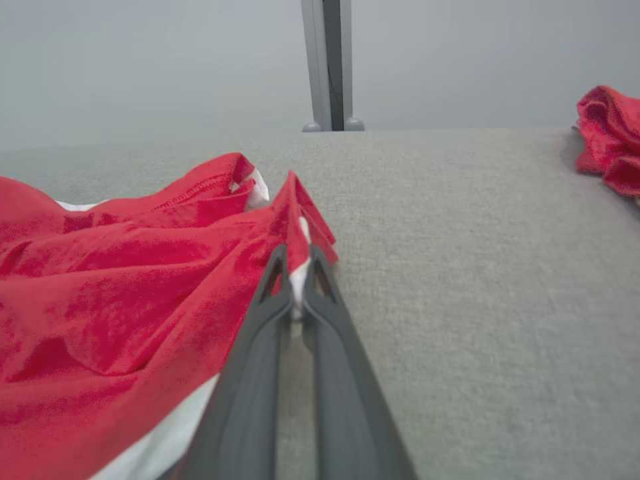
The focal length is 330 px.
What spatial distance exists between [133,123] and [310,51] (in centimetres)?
43.2

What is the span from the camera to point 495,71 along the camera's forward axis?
1.962 ft

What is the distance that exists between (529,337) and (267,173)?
209 mm

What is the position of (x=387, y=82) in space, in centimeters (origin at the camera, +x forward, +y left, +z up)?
(63.5, -12.6, 29.5)

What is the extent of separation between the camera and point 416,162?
0.267 meters

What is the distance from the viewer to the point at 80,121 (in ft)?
2.455

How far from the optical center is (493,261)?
0.171 metres

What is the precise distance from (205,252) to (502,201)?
0.602 ft

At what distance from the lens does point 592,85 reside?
1.932 feet

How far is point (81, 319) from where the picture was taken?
0.122m

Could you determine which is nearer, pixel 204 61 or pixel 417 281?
pixel 417 281

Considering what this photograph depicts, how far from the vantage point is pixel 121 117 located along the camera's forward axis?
73.3cm

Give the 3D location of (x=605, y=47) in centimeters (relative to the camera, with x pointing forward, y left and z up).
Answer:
(54.9, -46.6, 31.5)

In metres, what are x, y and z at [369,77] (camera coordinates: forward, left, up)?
(0.633, -0.092, 0.304)

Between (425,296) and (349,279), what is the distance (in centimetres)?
3.7

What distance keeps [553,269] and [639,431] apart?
77mm

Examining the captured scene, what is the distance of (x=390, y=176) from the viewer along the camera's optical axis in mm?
250

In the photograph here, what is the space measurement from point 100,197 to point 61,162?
0.128 m

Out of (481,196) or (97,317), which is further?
(481,196)

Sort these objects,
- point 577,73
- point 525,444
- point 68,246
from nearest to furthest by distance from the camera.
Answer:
1. point 525,444
2. point 68,246
3. point 577,73

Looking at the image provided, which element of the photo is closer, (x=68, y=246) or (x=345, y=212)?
(x=68, y=246)

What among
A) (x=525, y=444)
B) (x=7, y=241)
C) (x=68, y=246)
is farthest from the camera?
(x=7, y=241)

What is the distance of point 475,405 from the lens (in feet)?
0.387
